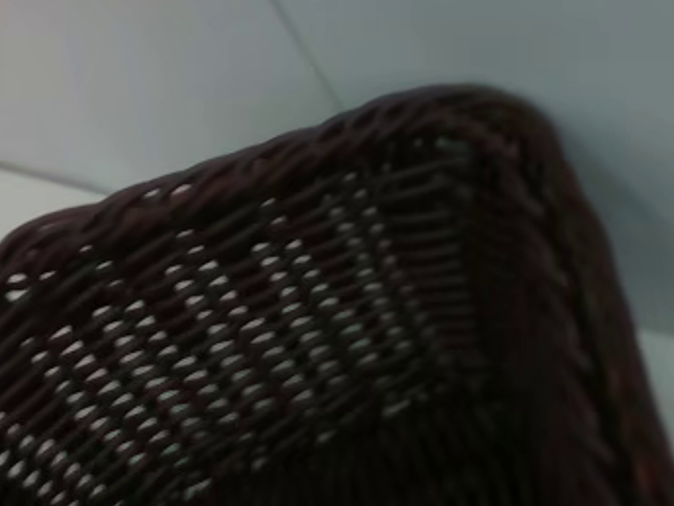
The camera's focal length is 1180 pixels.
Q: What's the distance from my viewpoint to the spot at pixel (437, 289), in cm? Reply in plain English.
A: The camera sees the spot at pixel (437, 289) at a depth of 34.0 cm.
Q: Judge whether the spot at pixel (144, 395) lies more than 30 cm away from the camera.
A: Yes
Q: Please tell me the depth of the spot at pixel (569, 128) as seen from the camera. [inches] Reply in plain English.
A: In this image, the depth of the spot at pixel (569, 128) is roughly 11.2 in.
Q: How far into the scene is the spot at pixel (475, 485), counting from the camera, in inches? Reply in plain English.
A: The z-distance from the camera to the spot at pixel (475, 485) is 13.6 in.
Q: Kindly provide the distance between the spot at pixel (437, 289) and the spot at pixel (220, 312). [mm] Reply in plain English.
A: As the crow flies, the spot at pixel (437, 289) to the spot at pixel (220, 312) is 65 mm.
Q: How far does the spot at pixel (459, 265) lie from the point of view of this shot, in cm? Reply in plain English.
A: Measured from the camera, the spot at pixel (459, 265) is 33.0 cm away.
